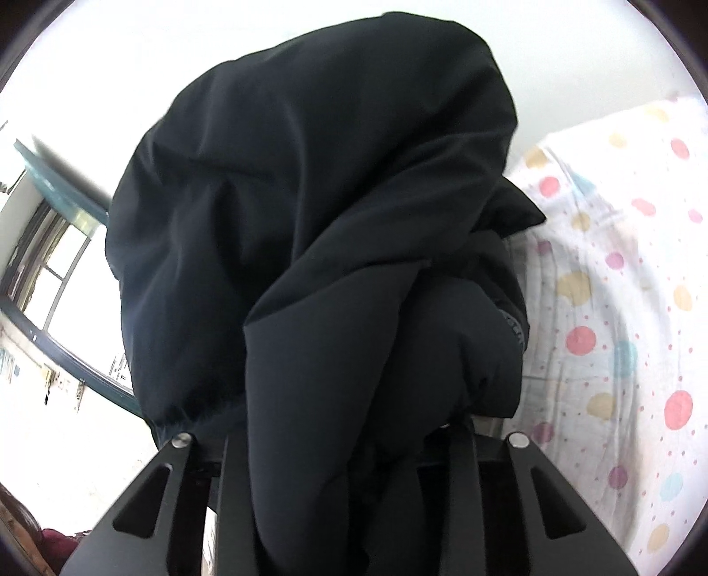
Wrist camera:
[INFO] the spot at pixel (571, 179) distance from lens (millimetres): 176
